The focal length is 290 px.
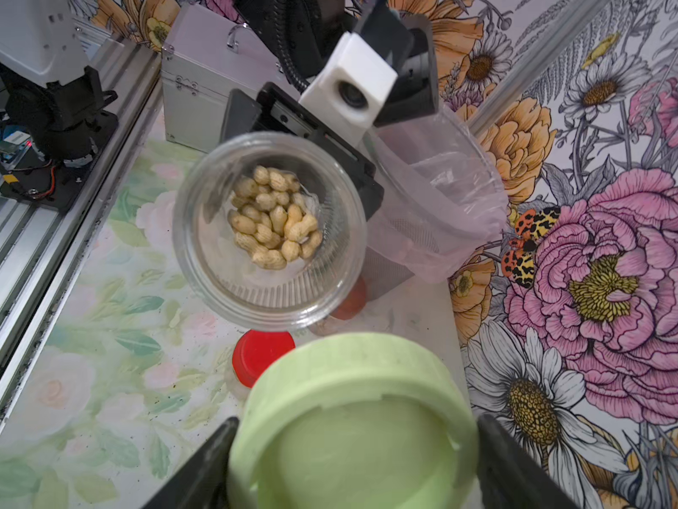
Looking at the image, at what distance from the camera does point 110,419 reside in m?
0.351

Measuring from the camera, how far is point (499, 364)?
0.553 metres

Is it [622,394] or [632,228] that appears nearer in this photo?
[622,394]

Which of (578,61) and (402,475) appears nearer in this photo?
(402,475)

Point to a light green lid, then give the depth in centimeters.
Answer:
(354,397), 7.1 centimeters

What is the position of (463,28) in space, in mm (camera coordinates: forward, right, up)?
(585, 258, 432)

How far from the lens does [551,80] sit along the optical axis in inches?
23.28

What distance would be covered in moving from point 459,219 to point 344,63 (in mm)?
254

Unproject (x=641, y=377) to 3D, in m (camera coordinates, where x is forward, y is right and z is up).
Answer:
(0.360, 0.421, -0.159)

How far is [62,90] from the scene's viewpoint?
1.201 feet

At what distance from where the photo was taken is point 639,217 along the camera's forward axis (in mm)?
404

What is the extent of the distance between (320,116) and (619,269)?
504mm

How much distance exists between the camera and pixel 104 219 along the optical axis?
454mm

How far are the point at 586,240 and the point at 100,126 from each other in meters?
0.837

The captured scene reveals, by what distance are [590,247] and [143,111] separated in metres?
0.832

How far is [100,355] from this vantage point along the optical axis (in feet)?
1.232

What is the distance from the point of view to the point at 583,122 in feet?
1.674

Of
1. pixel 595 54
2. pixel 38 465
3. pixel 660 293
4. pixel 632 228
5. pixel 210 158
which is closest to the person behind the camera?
pixel 210 158
